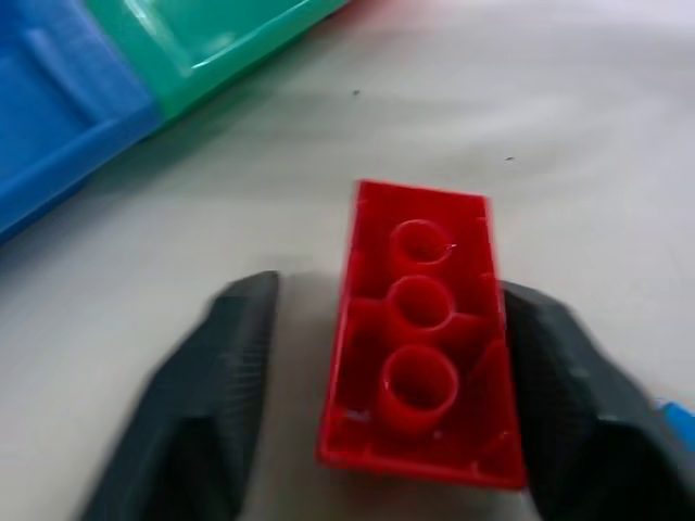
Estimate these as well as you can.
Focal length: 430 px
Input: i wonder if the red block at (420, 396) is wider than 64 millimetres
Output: No
